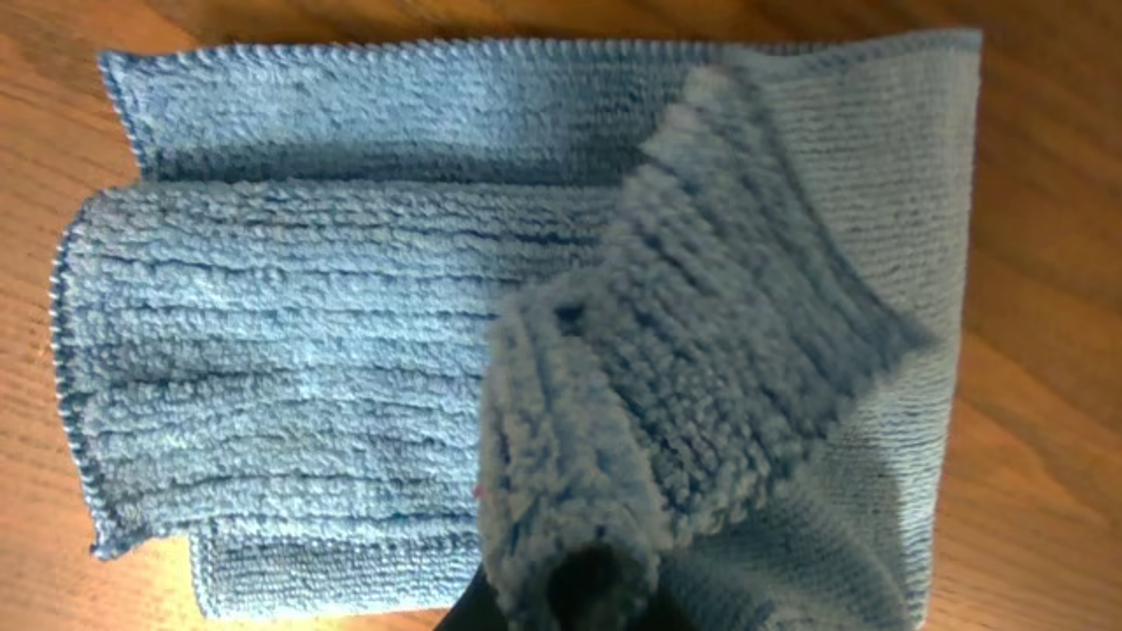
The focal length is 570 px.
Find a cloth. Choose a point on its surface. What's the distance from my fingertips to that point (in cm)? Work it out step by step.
Where the fingertips would meet: pixel (554, 522), depth ≈ 9.5 cm
Cloth: pixel (277, 300), depth ≈ 11.2 cm
Ahead = object depth - fingertip depth = 11.2 - 9.5 = 1.7 cm
Right of the fingertips ≈ -5.5 cm
Down from the fingertips ≈ -3.7 cm
Total distance = √(ahead² + right² + down²) = √(1.7² + (-5.5)² + (-3.7)²) = 6.8 cm
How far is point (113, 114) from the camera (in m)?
0.114
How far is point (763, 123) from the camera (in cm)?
11.5
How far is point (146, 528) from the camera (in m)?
0.122
